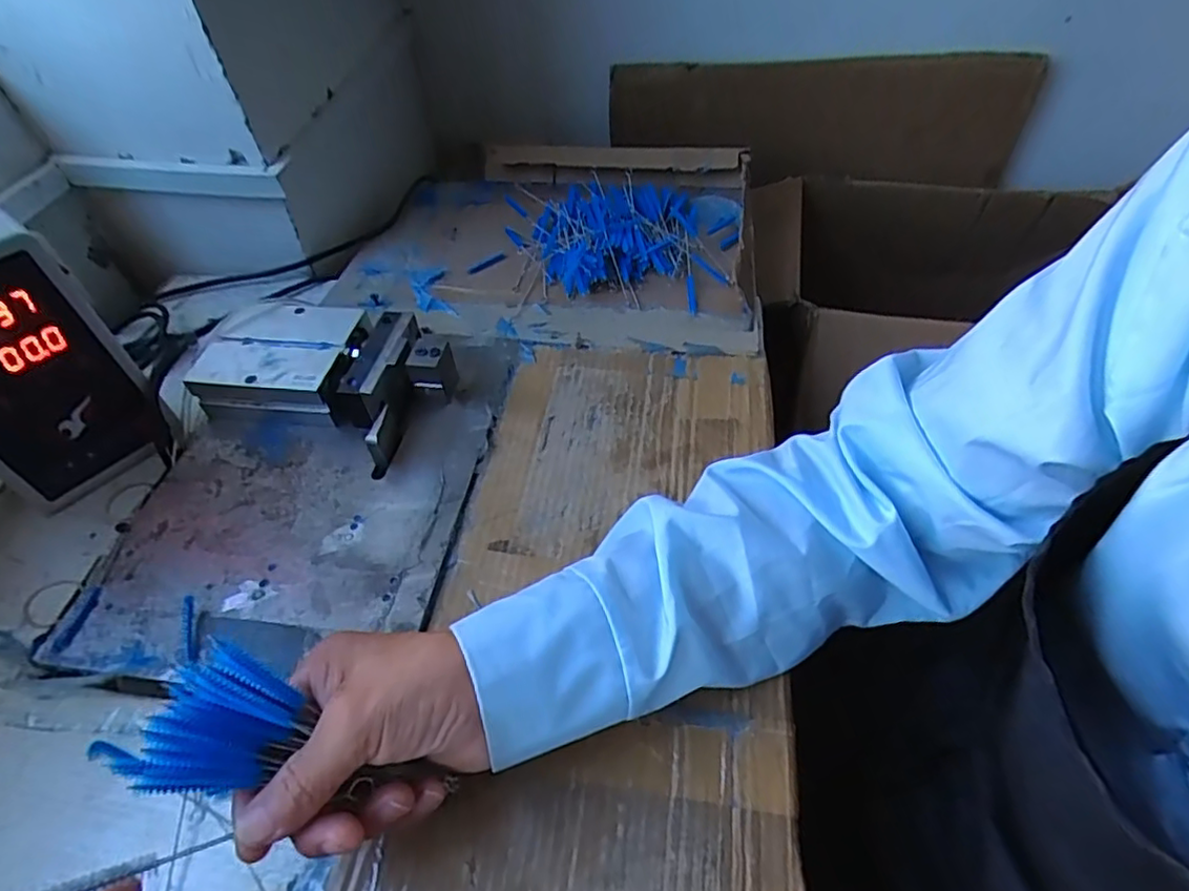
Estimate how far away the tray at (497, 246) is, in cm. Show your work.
Edge pixels: (325, 295), (758, 303)
Physical size ≈ 43.5 cm
Size in the image = √((758 − 325)² + (303 − 295)²) = 433 px
Focal length ≈ 640 px
Depth = focal length × physical size ÷ size in the image = 640 × 43.5 ÷ 433 = 64.3 cm
